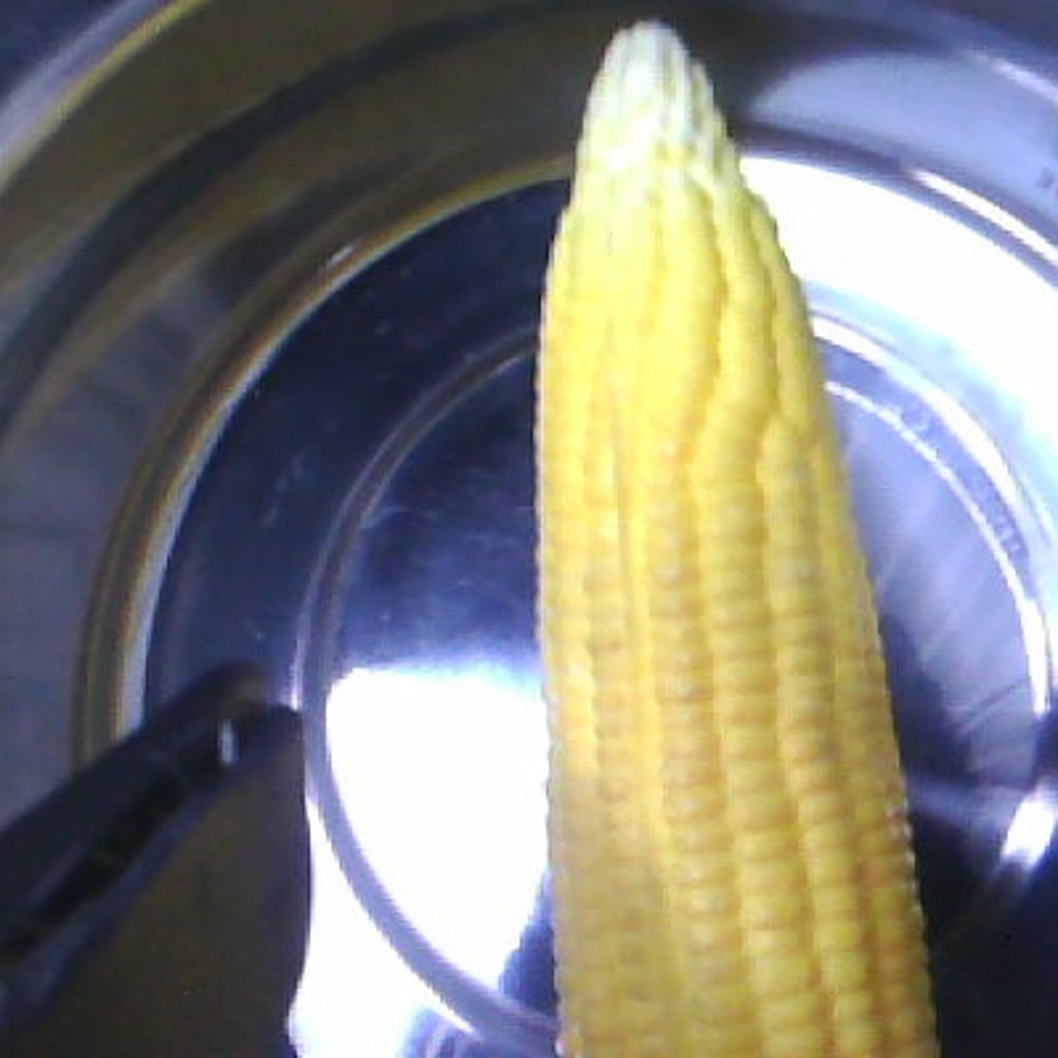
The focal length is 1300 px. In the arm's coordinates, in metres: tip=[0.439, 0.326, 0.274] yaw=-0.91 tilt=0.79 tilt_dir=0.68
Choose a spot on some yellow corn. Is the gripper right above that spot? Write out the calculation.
Yellow corn: at (733, 857)
Spot straight below the gripper: (701, 797)
Offset right in the image: about 0.004 m
Offset up in the image: about -0.005 m
Image right, in the arm's axes = (cos(yaw), sin(yaw)) = (cos(-0.91), sin(-0.91)) = (0.614, -0.790)
Image up, in the arm's axes = (-sin(yaw), cos(yaw)) = (0.790, 0.614)
Move = offset right * image right + offset up * image up = 0.004 * (0.614, -0.790) + (-0.005) * (0.790, 0.614) = (-0.001, -0.006) m
New position = tip + move = (0.439, 0.326) + (-0.001, -0.006) = (0.438, 0.320) m
Distance to move = sqrt((-0.001)^2 + (-0.006)^2) = 0.006 m
Lined up (within 0.02 m)? 0.006 < 0.02, so yes
